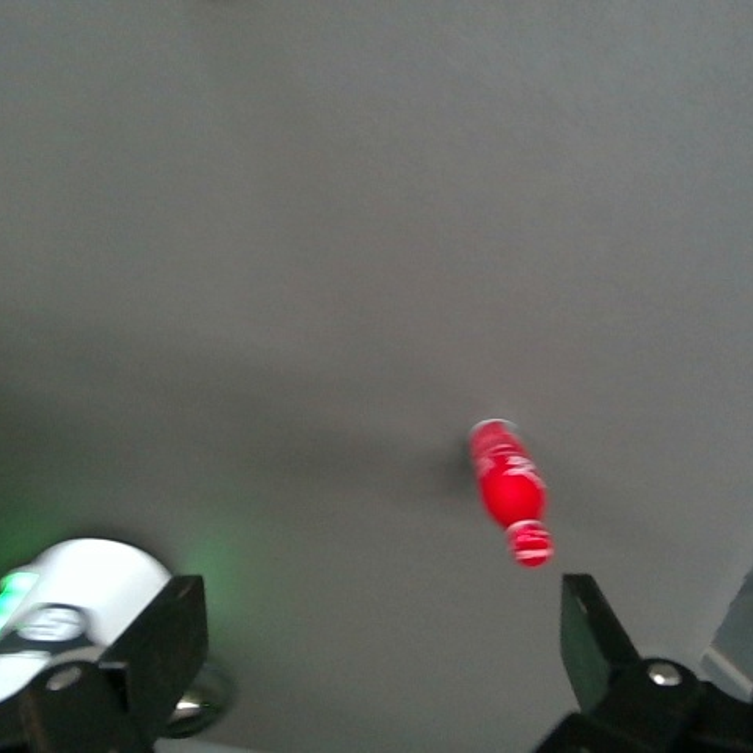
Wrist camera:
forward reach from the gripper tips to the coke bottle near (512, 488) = 12in
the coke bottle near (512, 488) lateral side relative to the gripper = right
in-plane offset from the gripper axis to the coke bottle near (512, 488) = right: 3in, down: 3in
